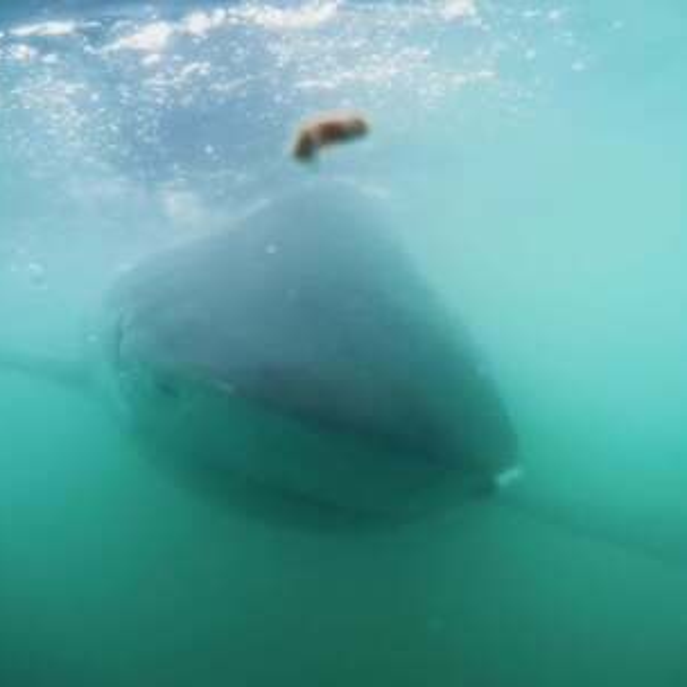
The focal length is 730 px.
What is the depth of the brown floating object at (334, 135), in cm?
339.3
